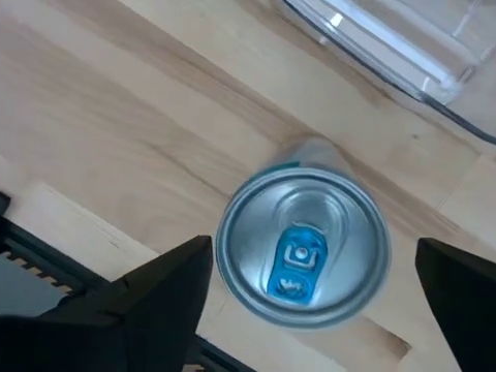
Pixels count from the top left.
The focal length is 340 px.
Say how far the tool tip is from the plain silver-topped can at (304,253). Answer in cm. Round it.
Around 1cm to the plain silver-topped can at (304,253).
